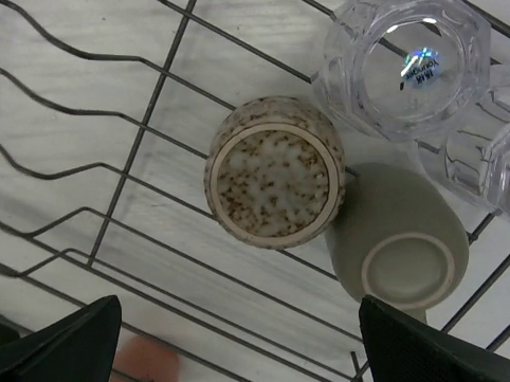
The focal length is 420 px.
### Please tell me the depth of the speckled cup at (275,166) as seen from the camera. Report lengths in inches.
I'd say 7.3 in.

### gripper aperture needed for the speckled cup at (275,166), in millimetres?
My estimate is 61 mm.

